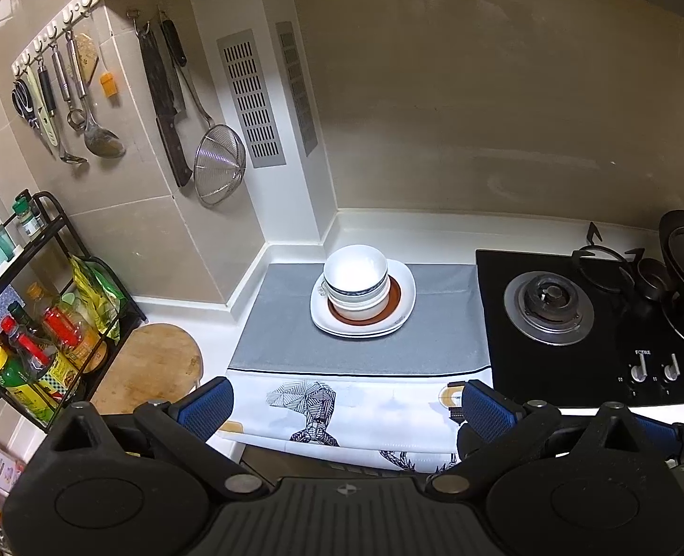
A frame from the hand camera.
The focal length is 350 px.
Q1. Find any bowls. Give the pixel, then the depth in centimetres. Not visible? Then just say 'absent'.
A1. x=355, y=280, 68 cm

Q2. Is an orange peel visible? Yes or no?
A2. no

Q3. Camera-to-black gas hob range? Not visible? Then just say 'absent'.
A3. ~57 cm

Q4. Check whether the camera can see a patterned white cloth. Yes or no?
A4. yes

